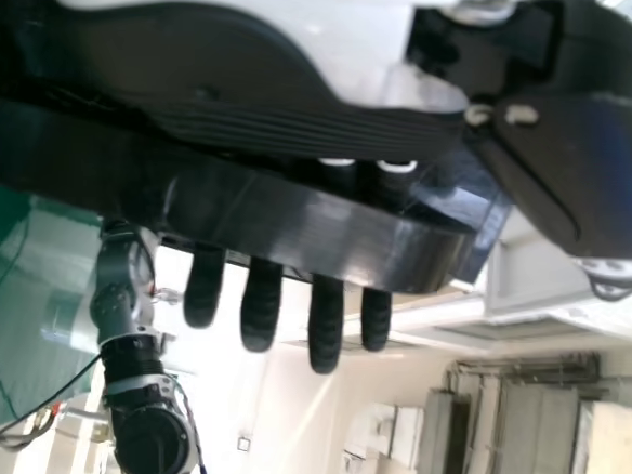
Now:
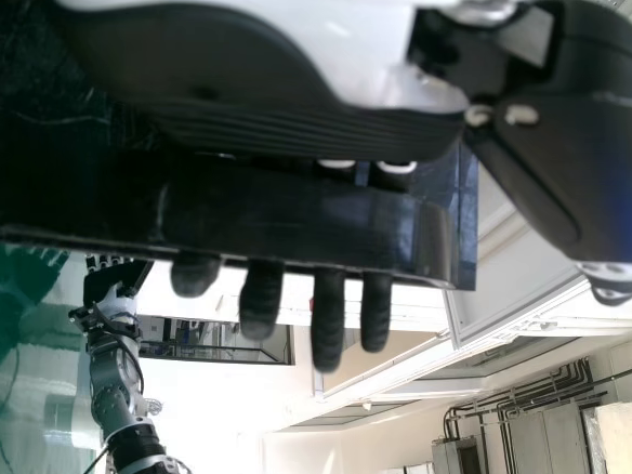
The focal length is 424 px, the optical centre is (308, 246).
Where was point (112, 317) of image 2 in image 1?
hidden
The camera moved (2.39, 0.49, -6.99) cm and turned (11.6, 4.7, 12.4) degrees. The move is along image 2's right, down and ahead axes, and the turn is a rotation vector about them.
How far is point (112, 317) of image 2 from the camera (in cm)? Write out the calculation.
Same point in image 1: hidden, so can't triangulate
Estimated depth ≈ 47.1 cm
